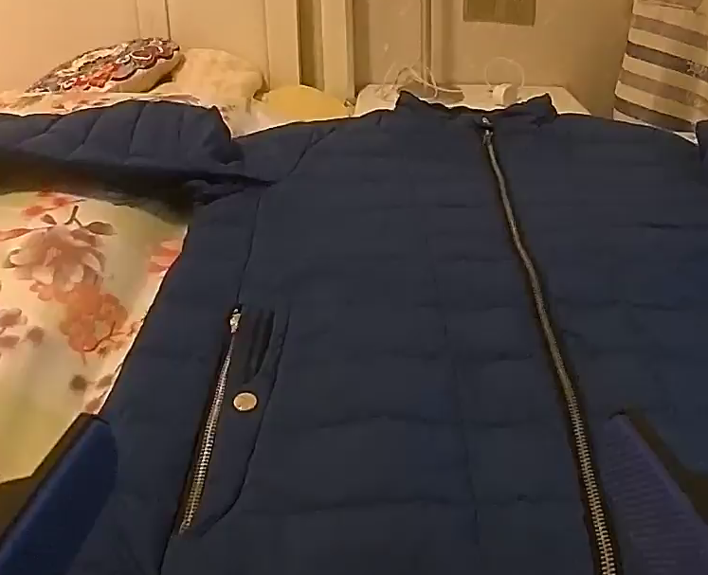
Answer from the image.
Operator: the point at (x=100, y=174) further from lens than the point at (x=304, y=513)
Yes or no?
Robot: Yes
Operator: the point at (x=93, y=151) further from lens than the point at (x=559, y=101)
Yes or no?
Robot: No
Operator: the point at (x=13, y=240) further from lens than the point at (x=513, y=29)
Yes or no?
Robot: No
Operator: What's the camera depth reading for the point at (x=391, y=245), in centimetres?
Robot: 43.8 cm
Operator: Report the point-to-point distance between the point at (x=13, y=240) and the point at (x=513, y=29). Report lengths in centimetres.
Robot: 124.0 cm
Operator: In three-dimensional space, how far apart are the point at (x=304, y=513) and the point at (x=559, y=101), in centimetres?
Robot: 123.6 cm
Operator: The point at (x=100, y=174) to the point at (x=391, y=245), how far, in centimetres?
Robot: 26.7 cm
